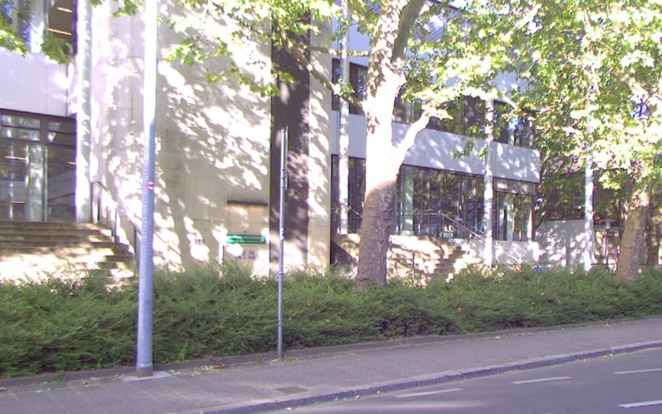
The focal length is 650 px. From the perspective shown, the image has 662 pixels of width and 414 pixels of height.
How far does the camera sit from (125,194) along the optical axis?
17.0 meters

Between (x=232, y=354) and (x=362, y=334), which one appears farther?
(x=362, y=334)

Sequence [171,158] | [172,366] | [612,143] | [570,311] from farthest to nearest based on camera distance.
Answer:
[171,158]
[612,143]
[570,311]
[172,366]

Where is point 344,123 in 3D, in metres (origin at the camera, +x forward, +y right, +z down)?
(21.73, 0.46, -2.64)

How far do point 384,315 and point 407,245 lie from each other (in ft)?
37.8

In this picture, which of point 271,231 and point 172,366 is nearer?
point 172,366

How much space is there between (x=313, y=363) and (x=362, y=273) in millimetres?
2846

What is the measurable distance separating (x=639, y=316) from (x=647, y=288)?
1.03 meters

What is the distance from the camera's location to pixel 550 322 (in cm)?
1338

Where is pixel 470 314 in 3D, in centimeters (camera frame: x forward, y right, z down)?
(1234, 272, 200)

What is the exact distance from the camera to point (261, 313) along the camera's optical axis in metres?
9.64

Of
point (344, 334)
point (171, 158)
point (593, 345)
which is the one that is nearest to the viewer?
point (344, 334)

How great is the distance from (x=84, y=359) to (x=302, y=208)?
11.7 m

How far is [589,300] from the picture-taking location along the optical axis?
1467 centimetres

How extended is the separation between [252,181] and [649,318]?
36.0 ft

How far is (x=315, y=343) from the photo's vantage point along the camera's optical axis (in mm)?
9826

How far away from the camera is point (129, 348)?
8211 millimetres

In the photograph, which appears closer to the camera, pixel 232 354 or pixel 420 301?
pixel 232 354

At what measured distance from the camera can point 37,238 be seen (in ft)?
49.9

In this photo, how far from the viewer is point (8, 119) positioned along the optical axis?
23.3 metres

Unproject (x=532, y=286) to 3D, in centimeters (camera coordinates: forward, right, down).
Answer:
(1466, 467, 175)

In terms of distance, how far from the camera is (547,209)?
1614 inches

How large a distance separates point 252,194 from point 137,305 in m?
10.1
